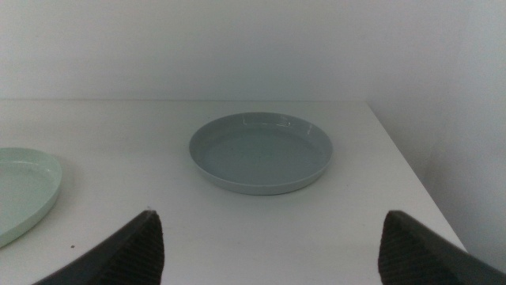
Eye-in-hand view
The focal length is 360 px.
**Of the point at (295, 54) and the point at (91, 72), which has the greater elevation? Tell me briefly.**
The one that's higher is the point at (295, 54).

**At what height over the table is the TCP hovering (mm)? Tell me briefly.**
The tool tip's height over the table is 170 millimeters.

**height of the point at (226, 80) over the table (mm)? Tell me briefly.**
Relative to the table, the height of the point at (226, 80) is 35 millimeters.

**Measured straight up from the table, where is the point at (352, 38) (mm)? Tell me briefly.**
Measured up from the table, the point at (352, 38) is at 114 millimeters.

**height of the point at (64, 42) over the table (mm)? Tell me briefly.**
Measured up from the table, the point at (64, 42) is at 91 millimeters.

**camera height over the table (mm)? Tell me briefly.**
The camera is 256 millimeters above the table.

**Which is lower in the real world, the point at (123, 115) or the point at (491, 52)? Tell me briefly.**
The one that's lower is the point at (123, 115).

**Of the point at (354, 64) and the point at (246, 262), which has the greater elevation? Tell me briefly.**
Of the point at (354, 64) and the point at (246, 262), the point at (354, 64) is higher.

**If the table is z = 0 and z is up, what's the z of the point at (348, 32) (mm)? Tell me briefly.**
The point at (348, 32) is 123 millimeters above the table.

